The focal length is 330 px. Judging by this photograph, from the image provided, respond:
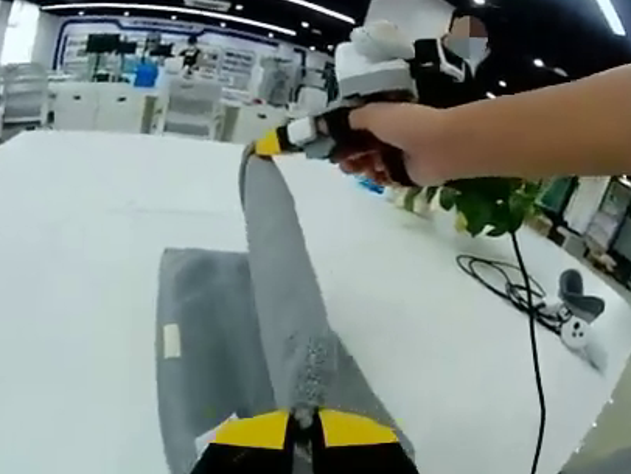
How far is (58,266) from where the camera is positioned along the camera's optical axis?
0.998ft

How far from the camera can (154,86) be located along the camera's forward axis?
2758 mm

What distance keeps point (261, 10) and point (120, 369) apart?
6741 millimetres

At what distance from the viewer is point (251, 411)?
23.5cm

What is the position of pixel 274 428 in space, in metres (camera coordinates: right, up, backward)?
(-0.013, -0.058, -0.088)

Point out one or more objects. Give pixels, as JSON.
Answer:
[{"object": "table", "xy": [2, 303]}, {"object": "grey towel", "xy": [274, 291]}]

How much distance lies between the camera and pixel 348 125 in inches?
11.59

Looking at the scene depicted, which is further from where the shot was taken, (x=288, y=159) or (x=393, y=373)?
(x=288, y=159)

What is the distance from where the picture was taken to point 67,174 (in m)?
0.531

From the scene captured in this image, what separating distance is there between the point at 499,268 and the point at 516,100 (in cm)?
66.8

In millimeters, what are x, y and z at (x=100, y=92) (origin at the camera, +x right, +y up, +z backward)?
(-1690, 1180, -2021)

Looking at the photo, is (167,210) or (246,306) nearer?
(246,306)

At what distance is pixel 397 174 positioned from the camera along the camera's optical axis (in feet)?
1.012

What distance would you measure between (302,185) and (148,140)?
0.504 m

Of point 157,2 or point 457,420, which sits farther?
point 157,2

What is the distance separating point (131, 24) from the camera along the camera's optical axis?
16.541ft

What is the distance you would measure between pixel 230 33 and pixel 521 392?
23.160 ft

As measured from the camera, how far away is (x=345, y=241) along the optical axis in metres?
0.608
